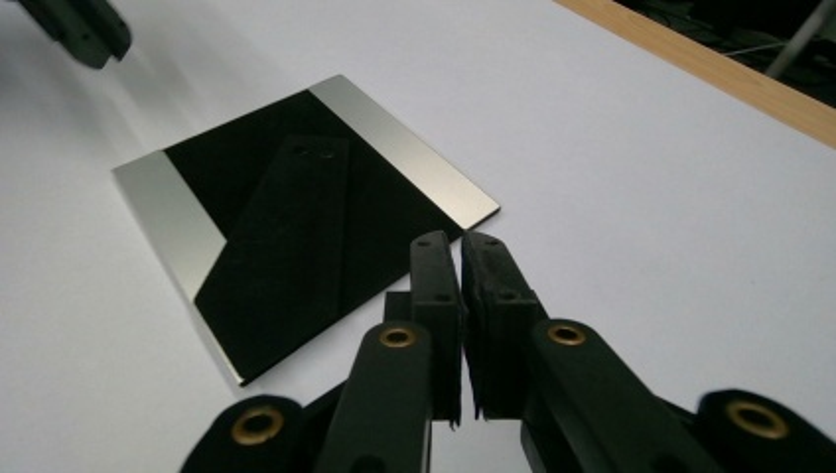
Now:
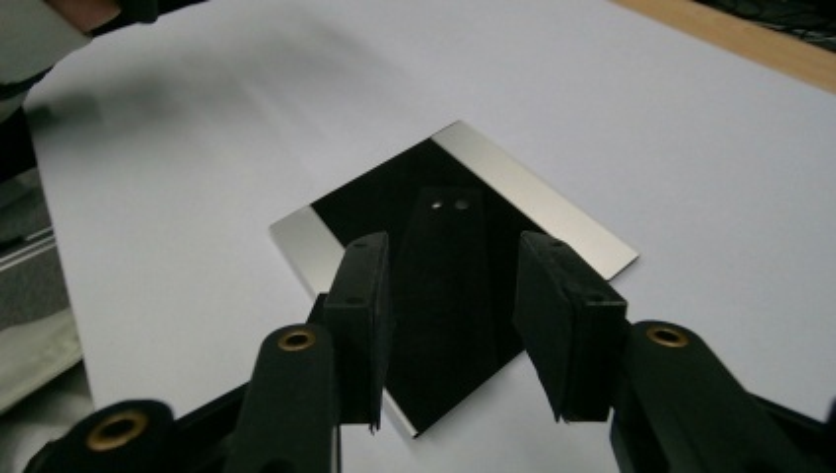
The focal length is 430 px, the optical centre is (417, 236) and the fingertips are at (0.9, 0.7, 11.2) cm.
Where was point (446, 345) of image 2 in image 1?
[288, 291]
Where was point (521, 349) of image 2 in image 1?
[371, 298]
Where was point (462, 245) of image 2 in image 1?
[321, 192]
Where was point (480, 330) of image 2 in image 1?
[326, 276]
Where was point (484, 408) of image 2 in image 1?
[320, 357]
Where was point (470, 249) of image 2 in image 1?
[329, 196]
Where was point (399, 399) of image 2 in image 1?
[225, 344]
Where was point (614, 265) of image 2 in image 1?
[473, 216]
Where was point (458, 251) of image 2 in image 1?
[316, 198]
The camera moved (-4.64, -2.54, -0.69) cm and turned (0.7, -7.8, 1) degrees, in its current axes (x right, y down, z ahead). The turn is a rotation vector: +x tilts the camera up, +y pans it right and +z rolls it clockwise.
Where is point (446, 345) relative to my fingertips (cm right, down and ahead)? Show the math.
In image 1: (288, 291)
Lens distortion: small
Without the rotation = (288, 291) rotated by (-0.7, 7.8, -1) degrees = (350, 296)
Disparity in x = 350 − 446 = -96 px
Pixels from centre = 350 − 417 = -67 px
Depth = (focal length × move right − pixels from centre × move ahead) / disparity = (430 × (-4.64) − (-67) × (-0.69)) / (-96) = (-1995.2 − 46.23) / (-96) = -2041.43 / (-96) = 21.3 cm
Right of the camera = (x − centre x) × depth / focal length = (446 − 417) × 21.3 / 430 = 1.4 cm
Down from the camera = (y − centre y) × depth / focal length = (345 − 236) × 21.3 / 430 = 5.4 cm
From the fingertips = (right, down, depth) − fingertips = (1.4, 5.4, 21.3) − (0.9, 0.7, 11.2) = (0.5, 4.7, 10.1) cm
Would the fingertips close on that exact spot? no
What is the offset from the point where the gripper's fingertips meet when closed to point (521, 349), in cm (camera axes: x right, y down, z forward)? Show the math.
In image 1: (371, 298)
Lens distortion: small
Without the rotation = (371, 298) rotated by (-0.7, 7.8, -1) degrees = (431, 303)
Disparity in x = 431 − 521 = -90 px
Pixels from centre = 431 − 417 = 14 px
Depth = (focal length × move right − pixels from centre × move ahead) / disparity = (430 × (-4.64) − 14 × (-0.69)) / (-90) = (-1995.2 − (-9.66)) / (-90) = -1985.54 / (-90) = 22.1 cm
Right of the camera = (x − centre x) × depth / focal length = (521 − 417) × 22.1 / 430 = 5.3 cm
Down from the camera = (y − centre y) × depth / focal length = (349 − 236) × 22.1 / 430 = 5.8 cm
From the fingertips = (right, down, depth) − fingertips = (5.3, 5.8, 22.1) − (0.9, 0.7, 11.2) = (4.4, 5.1, 10.9) cm
Would the fingertips close on that exact spot? no
